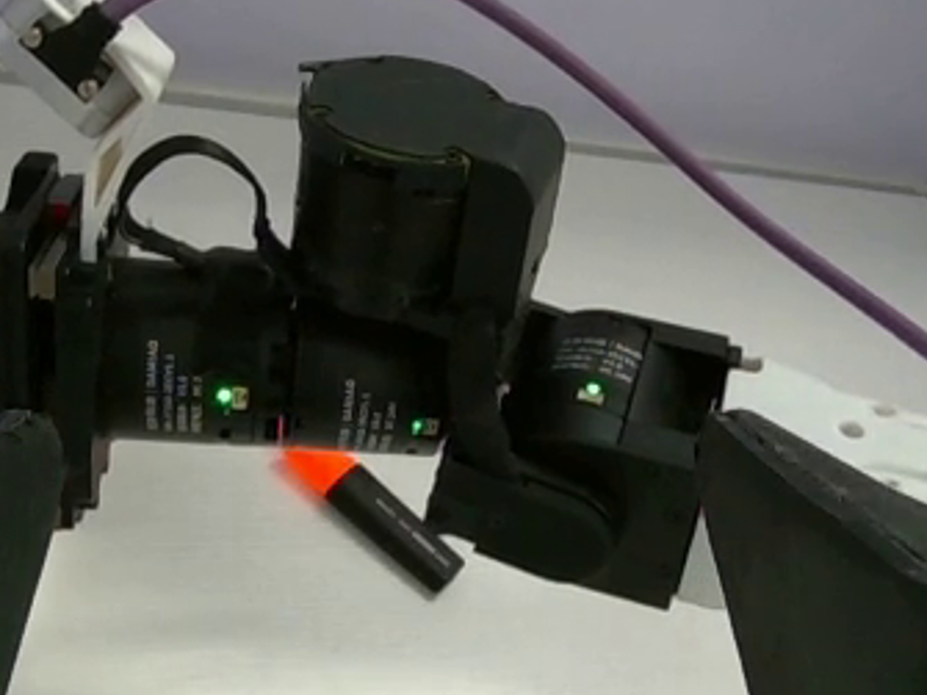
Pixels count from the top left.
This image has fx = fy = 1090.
From the hand's current position, the orange highlighter is to the left.
Along the tool axis, the orange highlighter sits beyond the tool tip by 7.7 inches.
